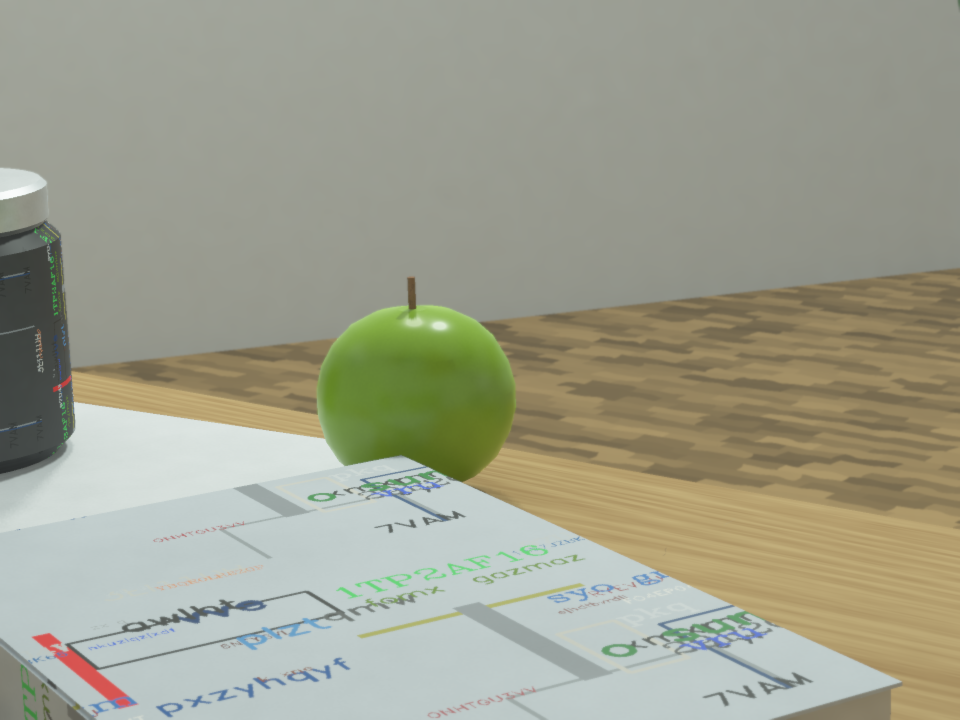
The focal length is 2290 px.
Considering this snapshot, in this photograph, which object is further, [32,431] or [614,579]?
[32,431]

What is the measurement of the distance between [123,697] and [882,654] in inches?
7.86

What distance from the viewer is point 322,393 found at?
72.2 cm

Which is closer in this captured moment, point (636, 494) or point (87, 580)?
point (87, 580)

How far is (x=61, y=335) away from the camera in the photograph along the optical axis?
78.4 cm

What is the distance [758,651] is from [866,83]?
352.3 cm

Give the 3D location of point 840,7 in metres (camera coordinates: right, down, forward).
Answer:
(0.616, -0.602, 3.904)

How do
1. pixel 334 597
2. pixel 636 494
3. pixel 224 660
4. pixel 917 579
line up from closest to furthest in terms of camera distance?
pixel 224 660, pixel 334 597, pixel 917 579, pixel 636 494

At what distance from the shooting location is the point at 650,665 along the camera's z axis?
51.8cm

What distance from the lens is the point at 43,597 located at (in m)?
0.578

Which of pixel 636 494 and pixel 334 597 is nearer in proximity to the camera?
pixel 334 597

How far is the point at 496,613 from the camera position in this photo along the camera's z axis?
0.555m

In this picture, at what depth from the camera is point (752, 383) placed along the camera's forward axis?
3333mm

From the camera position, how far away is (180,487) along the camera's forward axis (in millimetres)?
749

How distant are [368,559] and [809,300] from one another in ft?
10.921

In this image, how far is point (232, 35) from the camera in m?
3.553

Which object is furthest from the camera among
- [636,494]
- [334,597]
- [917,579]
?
[636,494]

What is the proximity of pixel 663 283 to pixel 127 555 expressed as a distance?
3320mm

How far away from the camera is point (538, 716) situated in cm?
49.1

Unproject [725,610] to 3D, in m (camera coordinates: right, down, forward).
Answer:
(0.059, 0.060, 0.551)

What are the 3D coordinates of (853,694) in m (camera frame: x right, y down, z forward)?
(0.081, 0.073, 0.497)

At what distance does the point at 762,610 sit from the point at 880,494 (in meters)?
2.198

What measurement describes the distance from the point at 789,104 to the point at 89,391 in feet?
10.258
